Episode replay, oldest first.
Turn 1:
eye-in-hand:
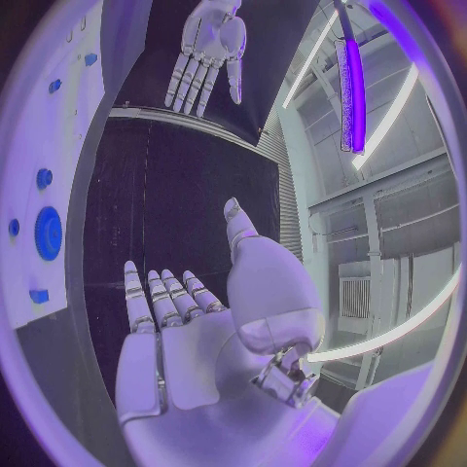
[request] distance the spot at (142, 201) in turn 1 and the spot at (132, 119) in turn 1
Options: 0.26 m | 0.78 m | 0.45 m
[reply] 0.45 m
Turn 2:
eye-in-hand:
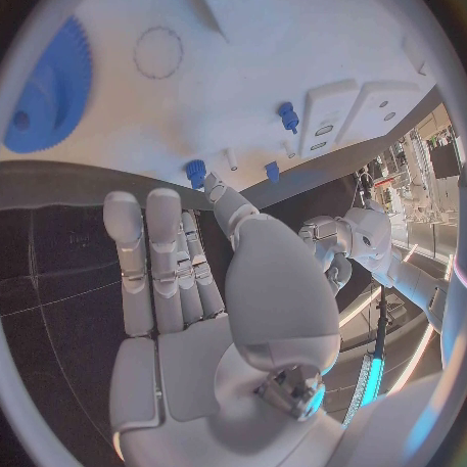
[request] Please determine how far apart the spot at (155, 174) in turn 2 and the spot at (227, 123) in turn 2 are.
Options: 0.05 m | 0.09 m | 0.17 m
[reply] 0.09 m
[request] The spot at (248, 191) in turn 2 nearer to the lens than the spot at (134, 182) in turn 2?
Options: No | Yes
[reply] No
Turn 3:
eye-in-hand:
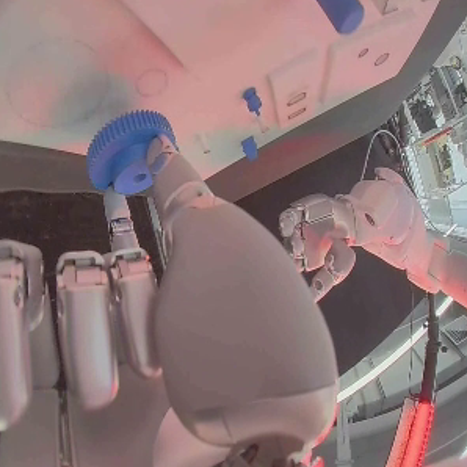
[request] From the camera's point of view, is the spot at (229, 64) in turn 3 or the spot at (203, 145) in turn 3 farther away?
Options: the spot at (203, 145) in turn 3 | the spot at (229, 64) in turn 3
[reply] the spot at (203, 145) in turn 3
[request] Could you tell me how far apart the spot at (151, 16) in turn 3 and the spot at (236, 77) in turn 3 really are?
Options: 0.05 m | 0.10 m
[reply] 0.10 m
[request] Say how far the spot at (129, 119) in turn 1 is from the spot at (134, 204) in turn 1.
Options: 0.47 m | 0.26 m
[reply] 0.47 m
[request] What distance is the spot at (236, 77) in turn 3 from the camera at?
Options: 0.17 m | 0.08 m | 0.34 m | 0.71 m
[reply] 0.17 m
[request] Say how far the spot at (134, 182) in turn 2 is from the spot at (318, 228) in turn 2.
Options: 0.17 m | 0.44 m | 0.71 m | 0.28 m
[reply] 0.28 m
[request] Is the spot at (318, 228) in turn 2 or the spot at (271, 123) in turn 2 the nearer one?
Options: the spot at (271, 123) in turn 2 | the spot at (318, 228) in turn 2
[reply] the spot at (271, 123) in turn 2
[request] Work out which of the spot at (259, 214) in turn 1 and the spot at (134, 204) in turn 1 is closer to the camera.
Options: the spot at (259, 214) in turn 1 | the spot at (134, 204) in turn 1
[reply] the spot at (134, 204) in turn 1
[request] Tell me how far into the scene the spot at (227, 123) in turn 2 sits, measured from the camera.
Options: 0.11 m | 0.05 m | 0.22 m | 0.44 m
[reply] 0.11 m
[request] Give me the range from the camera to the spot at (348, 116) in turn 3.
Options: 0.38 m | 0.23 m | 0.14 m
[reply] 0.38 m
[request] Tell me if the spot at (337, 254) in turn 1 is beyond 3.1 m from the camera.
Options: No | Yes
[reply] No
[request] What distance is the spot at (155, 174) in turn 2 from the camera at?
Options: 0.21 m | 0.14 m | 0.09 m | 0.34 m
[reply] 0.14 m
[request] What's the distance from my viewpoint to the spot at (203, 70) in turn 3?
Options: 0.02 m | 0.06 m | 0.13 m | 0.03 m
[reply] 0.13 m
